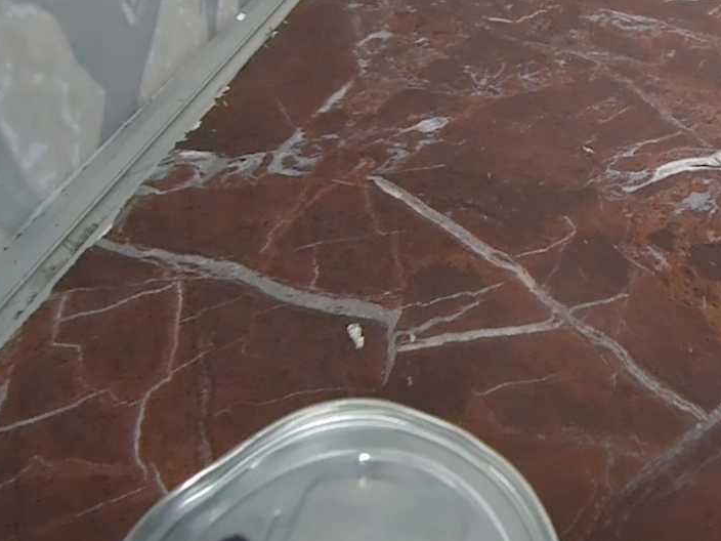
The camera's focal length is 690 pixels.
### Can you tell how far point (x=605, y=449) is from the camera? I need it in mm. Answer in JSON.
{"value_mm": 184}

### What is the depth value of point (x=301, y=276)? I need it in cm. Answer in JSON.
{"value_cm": 24}

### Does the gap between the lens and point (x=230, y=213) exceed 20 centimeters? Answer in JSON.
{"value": true}

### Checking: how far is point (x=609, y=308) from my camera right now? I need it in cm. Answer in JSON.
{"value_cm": 21}

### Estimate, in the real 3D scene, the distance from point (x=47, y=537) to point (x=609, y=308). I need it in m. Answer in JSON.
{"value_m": 0.15}

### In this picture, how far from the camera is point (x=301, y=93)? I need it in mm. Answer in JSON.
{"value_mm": 298}

